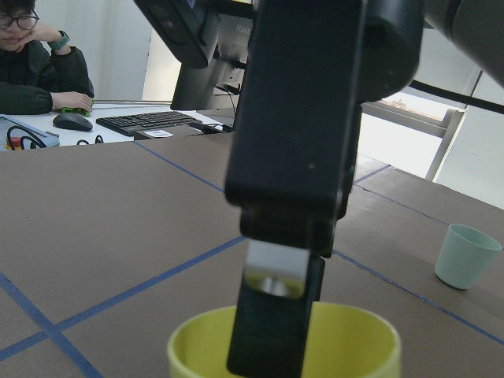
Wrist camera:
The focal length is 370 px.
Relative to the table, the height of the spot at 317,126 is 10.3 inches.
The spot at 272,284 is 8.5 inches above the table.
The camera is 10.9 inches above the table.
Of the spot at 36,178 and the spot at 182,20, the spot at 36,178 is lower.
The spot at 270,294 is 8.4 inches above the table.
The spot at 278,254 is 8.9 inches above the table.
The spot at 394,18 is 11.6 inches above the table.
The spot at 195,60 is 10.1 inches above the table.
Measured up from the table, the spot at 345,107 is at 10.5 inches.
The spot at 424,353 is 0.0 inches above the table.
